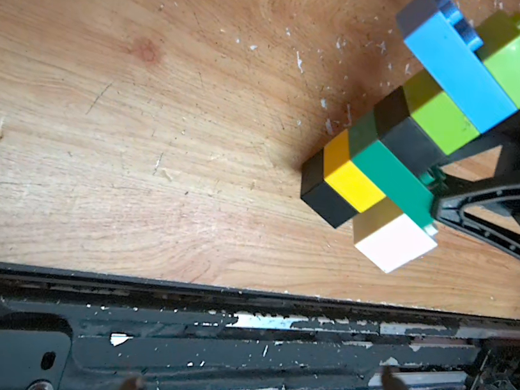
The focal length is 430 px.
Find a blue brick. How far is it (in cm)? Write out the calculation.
Location: (443, 40)
Opposite edges: (411, 2), (507, 117)
Apparent size = sqrt((507 - 411)^2 + (117 - 2)^2) = 150 px
Actual size ≈ 7.1 cm
Depth = focal length * actual size / apparent size = 430 * 7.1 / 150 = 20.4 cm
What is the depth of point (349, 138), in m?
0.248
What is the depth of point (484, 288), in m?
0.412
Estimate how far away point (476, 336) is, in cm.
44.0
